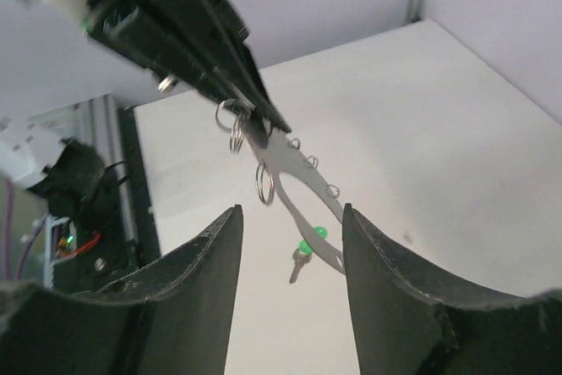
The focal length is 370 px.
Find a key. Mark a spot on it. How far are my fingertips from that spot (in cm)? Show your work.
Where the fingertips would meet: at (291, 213), depth: about 14.9 cm
Key: at (301, 258), depth: about 51.5 cm
Forward = object depth - fingertip depth = 51.5 - 14.9 = 36.6 cm
Right of the fingertips: about 1.0 cm
Down from the fingertips: about 10.5 cm
Total distance = sqrt(forward^2 + right^2 + down^2) = sqrt(36.6^2 + 1.0^2 + 10.5^2) = 38.1 cm
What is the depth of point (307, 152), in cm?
63.4
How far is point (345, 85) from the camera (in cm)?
73.5
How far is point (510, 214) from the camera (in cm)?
54.0
